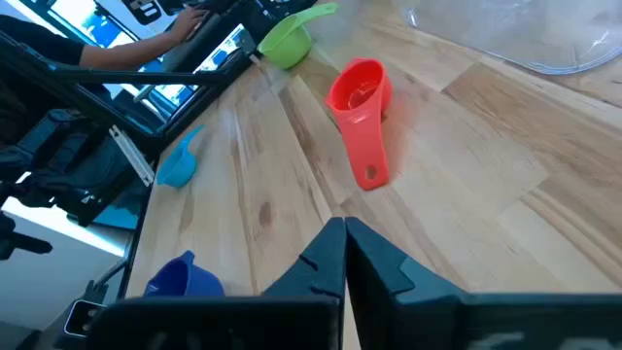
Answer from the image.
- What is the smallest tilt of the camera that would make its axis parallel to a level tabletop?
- 35 deg
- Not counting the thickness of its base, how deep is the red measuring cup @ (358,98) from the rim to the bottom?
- 24 mm
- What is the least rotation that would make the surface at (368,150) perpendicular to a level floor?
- 70 deg
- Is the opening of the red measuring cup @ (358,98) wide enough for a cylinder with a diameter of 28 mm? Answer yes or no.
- yes
